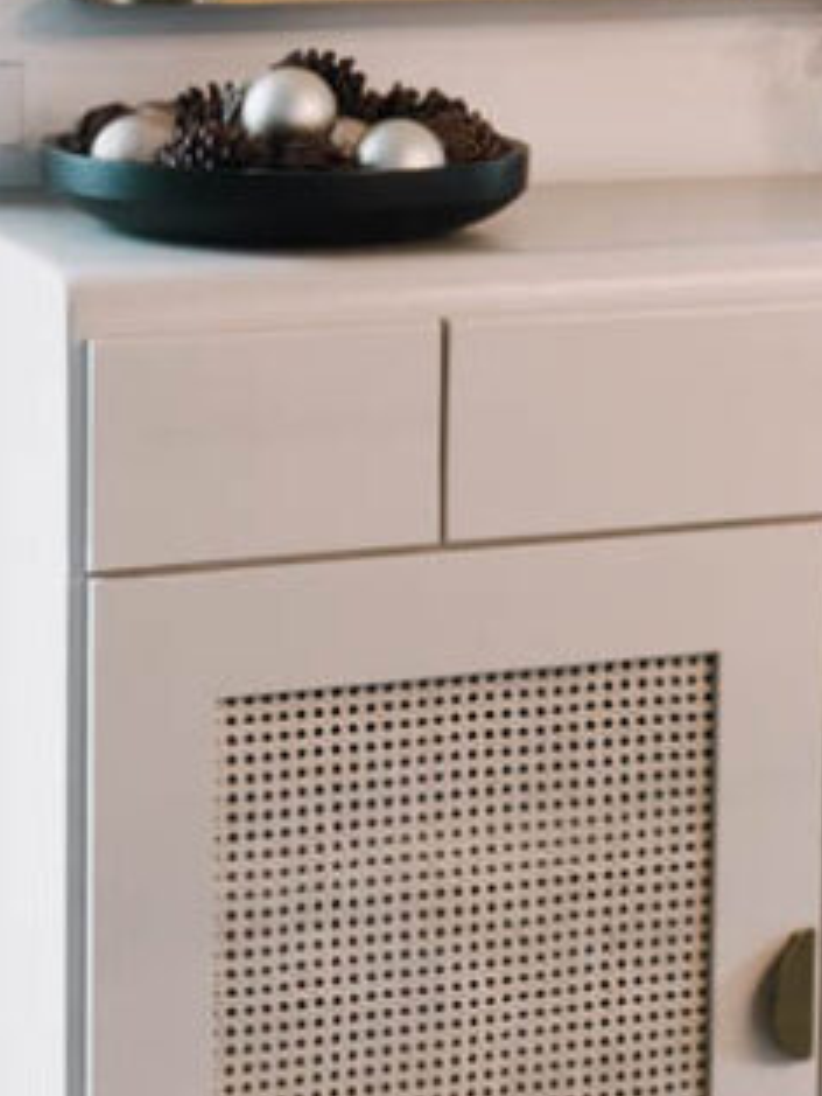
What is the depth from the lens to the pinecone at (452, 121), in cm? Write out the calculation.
Edges: (387, 98), (520, 150)
Actual size across the line of sight: about 10.4 cm
Apparent size = sqrt((520 - 387)^2 + (150 - 98)^2) = 143 px
Focal length: about 3530 px
Depth = focal length * actual size / apparent size = 3530 * 10.4 / 143 = 256.7 cm
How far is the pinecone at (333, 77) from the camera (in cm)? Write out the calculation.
Edges: (293, 50), (383, 116)
Actual size across the line of sight: about 8.2 cm
Apparent size = sqrt((383 - 293)^2 + (116 - 50)^2) = 112 px
Depth = focal length * actual size / apparent size = 3530 * 8.2 / 112 = 258.4 cm
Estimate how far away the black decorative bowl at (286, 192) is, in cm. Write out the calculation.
Edges: (53, 198), (527, 189)
Actual size across the line of sight: about 32.6 cm
Apparent size = sqrt((527 - 53)^2 + (198 - 189)^2) = 474 px
Depth = focal length * actual size / apparent size = 3530 * 32.6 / 474 = 242.8 cm
